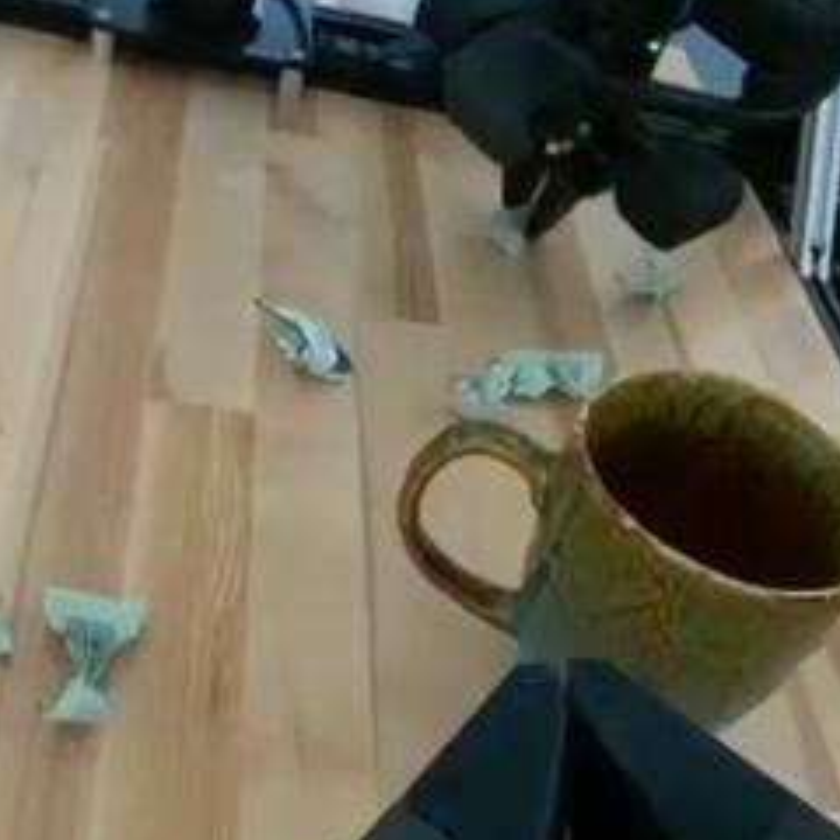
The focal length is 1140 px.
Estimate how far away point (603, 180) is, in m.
0.560
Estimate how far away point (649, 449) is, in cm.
38.9
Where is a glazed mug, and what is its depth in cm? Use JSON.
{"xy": [722, 586], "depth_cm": 31.5}
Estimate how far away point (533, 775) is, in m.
0.079
